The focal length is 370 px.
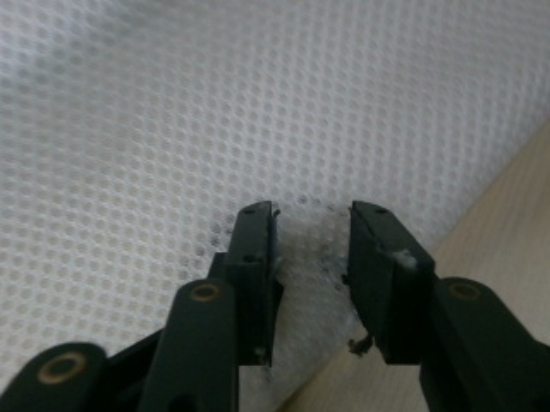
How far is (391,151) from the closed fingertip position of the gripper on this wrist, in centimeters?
3.4

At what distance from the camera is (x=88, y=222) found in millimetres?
114

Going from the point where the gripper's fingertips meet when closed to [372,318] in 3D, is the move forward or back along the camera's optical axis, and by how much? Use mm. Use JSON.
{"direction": "back", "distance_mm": 38}

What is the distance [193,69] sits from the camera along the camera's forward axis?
13.0cm

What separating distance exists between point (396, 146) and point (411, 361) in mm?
66

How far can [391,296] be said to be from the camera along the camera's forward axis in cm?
6.6

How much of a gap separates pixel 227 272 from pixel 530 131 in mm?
117

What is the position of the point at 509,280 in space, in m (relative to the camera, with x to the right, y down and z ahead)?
(0.071, 0.023, 0.111)

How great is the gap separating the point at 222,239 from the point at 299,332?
0.034 metres

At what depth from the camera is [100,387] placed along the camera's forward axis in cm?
5.3

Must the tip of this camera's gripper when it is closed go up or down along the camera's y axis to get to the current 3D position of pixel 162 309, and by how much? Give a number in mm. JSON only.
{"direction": "down", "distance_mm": 22}

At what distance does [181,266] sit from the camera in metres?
0.111

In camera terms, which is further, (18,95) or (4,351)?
(18,95)

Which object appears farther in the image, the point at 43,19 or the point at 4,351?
the point at 43,19

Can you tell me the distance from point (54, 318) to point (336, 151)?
0.097 meters

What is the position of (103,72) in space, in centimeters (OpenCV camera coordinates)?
(-5.8, -4.5, 12.8)

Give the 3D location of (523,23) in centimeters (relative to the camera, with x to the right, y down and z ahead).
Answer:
(9.6, -7.1, 14.2)

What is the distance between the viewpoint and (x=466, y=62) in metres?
0.123

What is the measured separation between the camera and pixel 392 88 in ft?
0.378

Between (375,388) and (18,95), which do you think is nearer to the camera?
(375,388)

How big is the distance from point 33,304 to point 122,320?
0.027 metres

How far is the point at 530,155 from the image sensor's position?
12.3 cm

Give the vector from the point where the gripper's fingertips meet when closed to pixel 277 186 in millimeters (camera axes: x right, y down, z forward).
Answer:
(-11, -14, 5)

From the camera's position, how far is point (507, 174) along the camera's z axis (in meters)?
0.121

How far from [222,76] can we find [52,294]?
0.087 metres
